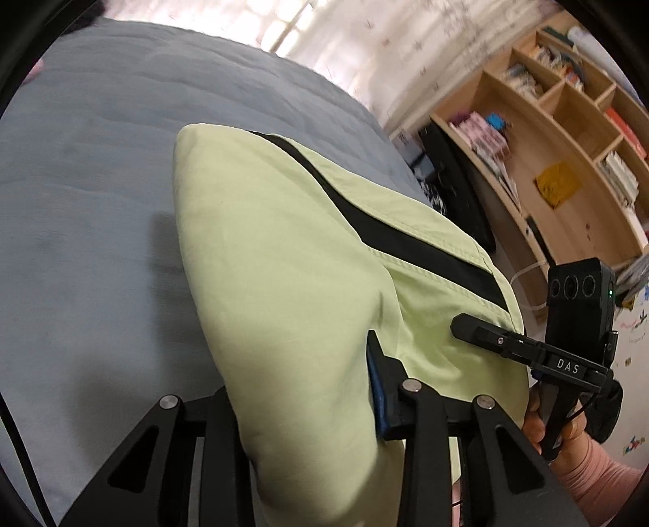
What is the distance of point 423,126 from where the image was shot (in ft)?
3.736

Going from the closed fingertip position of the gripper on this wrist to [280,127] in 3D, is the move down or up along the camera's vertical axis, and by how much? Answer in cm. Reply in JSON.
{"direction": "up", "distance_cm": 36.1}

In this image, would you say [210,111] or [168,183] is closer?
[168,183]

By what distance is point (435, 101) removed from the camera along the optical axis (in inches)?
42.23

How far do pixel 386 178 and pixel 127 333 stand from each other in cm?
75.7

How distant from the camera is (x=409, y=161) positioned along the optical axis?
121.9 centimetres

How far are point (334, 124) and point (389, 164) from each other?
251mm

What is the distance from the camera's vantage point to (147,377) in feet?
0.512

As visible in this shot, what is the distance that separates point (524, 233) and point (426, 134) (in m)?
0.703

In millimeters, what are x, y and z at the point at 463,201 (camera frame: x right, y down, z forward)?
(640, -314, 975)

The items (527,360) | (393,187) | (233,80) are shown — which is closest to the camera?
(527,360)

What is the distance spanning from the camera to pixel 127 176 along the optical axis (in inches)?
8.51

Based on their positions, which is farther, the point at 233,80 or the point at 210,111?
the point at 233,80

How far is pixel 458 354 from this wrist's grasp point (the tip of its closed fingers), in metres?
0.111

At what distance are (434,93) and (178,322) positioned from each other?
5.152 ft

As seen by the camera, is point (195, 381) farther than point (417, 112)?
No

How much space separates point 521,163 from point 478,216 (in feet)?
1.447

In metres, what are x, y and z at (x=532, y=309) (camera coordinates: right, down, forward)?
(1.035, 0.197, 0.889)

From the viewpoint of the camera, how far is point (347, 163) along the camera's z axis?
601 millimetres

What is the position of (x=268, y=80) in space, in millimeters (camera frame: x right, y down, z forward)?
(-177, -607, 605)

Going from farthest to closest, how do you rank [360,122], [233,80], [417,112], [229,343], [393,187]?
[417,112], [360,122], [393,187], [233,80], [229,343]

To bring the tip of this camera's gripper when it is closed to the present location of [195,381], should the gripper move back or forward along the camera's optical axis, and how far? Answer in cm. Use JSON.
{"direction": "forward", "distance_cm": 5.2}

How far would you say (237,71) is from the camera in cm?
52.4

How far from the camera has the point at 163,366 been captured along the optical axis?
170 mm

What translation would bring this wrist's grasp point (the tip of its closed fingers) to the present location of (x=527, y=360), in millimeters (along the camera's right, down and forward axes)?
(160, 36, 5)

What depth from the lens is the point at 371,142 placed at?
2.700ft

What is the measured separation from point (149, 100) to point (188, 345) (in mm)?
439
